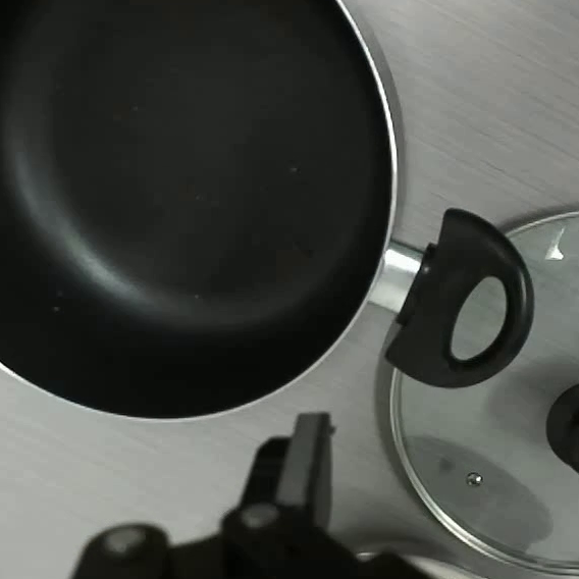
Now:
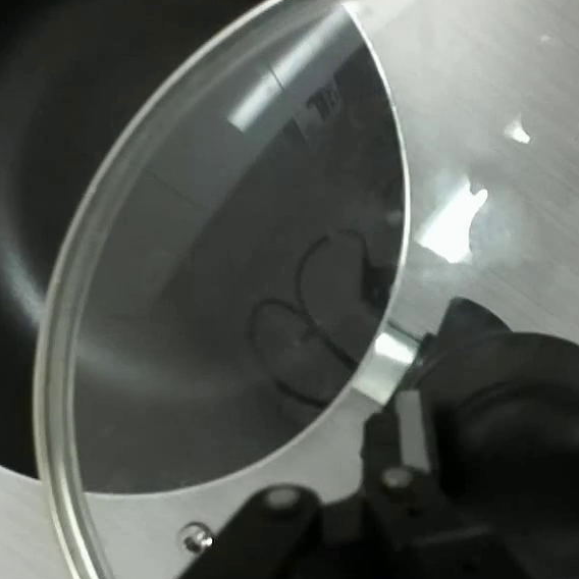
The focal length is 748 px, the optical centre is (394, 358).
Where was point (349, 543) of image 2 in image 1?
on the gripper
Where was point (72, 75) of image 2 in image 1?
[81, 46]
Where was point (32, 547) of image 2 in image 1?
[135, 469]
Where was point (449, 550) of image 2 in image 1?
on the gripper
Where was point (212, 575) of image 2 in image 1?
on the gripper
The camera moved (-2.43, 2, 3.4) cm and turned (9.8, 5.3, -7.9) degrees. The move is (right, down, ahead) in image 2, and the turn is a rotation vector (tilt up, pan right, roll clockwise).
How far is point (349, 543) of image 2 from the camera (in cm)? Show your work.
Match in image 1: it moves with the camera, so can't triangulate
Depth ≈ 11.8 cm
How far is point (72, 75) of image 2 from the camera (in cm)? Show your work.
Match in image 1: (81, 46)
Lens distortion: small
Corrected for the turn = (81, 46) rotated by (-9.8, -5.3, 7.9) degrees = (55, 135)
Shift in y = 135 − 75 = 60 px
Pixels from centre = 135 − 358 = -223 px
Depth = (focal length × move down − pixels from centre × move ahead) ÷ shift = (748 × 2 − (-223) × 3.4) ÷ 60 = (1496 − (-758.2)) ÷ 60 = 2254.2 ÷ 60 = 37.6 cm
